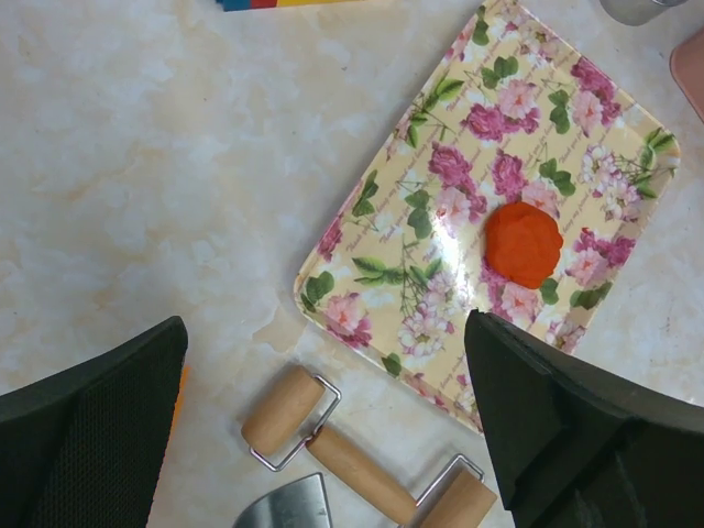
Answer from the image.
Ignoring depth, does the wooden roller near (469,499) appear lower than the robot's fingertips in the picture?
Yes.
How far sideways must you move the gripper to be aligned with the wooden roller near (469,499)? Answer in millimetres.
98 mm to the right, more or less.
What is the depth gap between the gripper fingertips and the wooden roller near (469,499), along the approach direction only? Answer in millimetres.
8 mm or so.
